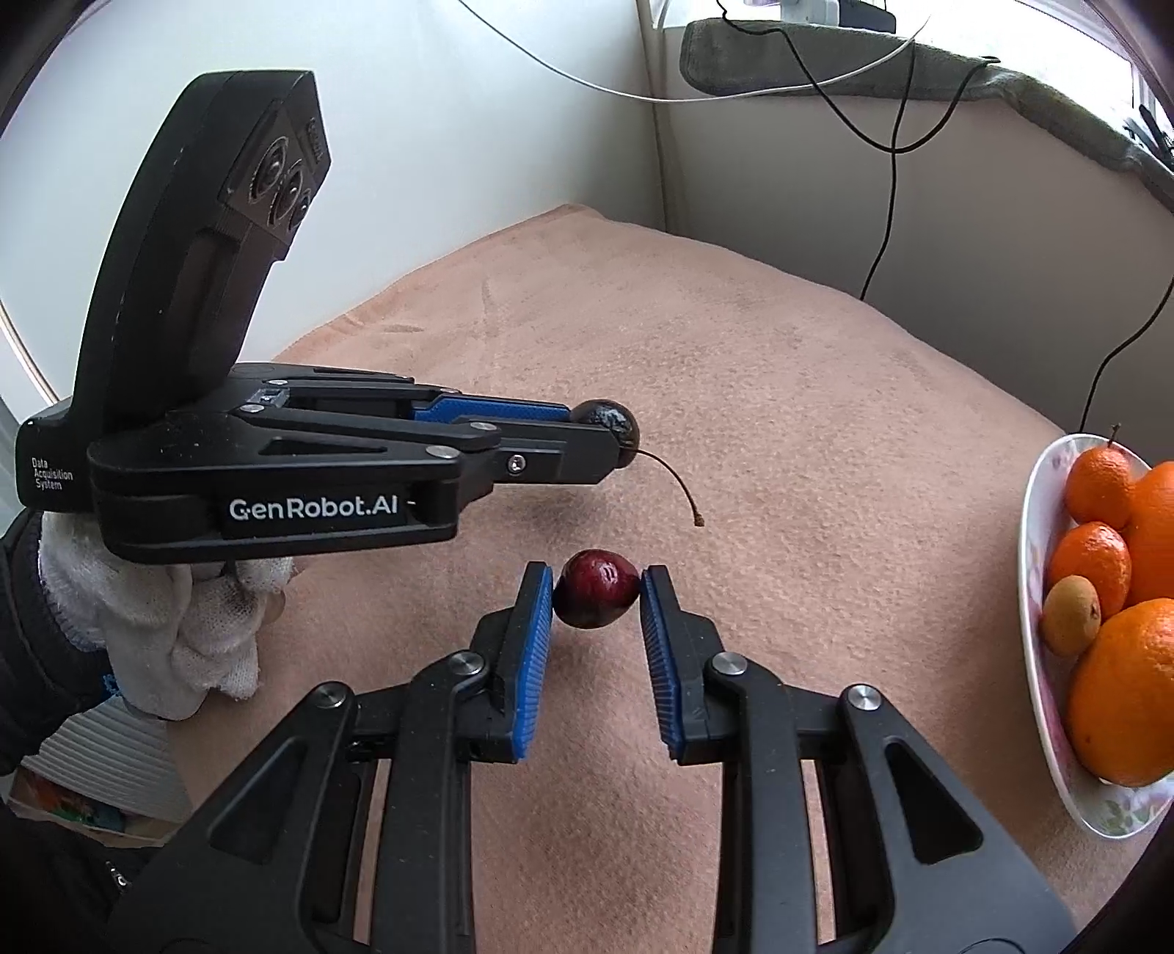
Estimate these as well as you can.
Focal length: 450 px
Would the dark cherry at (596,588) make it through a 2 in-wide passage? Yes or no?
Yes.
